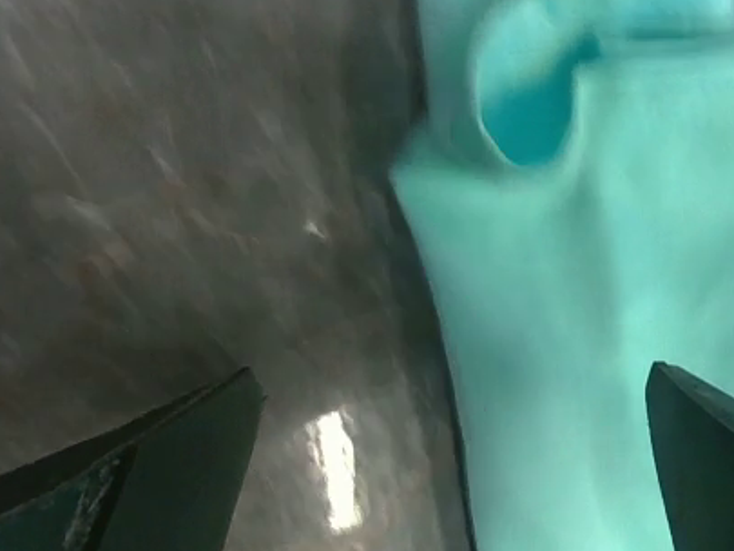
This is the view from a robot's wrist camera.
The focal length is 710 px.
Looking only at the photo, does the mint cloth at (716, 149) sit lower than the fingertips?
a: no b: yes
a
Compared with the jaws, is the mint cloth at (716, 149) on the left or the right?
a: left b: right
b
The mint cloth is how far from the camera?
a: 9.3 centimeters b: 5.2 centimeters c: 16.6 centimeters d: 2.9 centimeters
c
